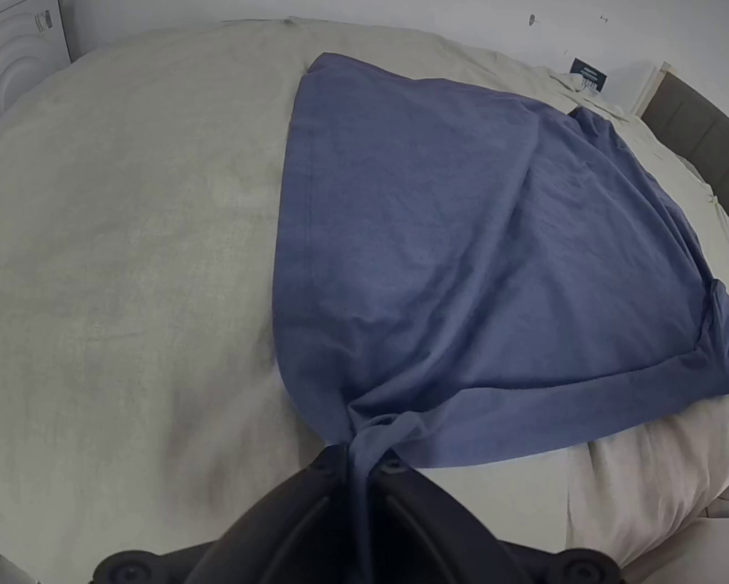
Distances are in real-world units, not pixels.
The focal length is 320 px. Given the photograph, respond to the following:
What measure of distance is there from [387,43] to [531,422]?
71.0cm

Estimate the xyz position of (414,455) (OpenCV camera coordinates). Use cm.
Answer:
(2.1, 6.8, 11.8)

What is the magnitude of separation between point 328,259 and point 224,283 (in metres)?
0.058

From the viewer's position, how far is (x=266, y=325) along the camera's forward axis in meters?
0.148

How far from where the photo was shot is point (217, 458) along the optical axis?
0.363ft

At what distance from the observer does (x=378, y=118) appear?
26.5 cm

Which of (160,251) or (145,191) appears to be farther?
(145,191)

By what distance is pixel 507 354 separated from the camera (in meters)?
0.156

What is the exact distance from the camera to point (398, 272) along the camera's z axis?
17.3 cm

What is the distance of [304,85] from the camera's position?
0.970ft

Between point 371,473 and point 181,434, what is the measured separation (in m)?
0.088

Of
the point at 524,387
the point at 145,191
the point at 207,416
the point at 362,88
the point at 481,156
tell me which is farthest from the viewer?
the point at 362,88

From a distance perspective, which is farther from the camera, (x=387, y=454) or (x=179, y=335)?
(x=179, y=335)

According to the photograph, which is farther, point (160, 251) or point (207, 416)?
point (160, 251)

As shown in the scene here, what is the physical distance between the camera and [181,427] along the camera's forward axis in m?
0.115

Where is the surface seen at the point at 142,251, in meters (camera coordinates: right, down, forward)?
(-0.134, -0.027, 0.161)

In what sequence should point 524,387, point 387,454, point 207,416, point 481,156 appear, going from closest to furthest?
point 387,454, point 207,416, point 524,387, point 481,156

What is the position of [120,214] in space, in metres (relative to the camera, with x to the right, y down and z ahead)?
(-0.170, -0.058, 0.175)

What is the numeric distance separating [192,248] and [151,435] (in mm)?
106

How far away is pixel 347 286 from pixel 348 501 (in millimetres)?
103

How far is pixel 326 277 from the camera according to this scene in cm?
16.4

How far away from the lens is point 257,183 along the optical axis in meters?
0.204

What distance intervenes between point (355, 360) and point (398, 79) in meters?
0.362
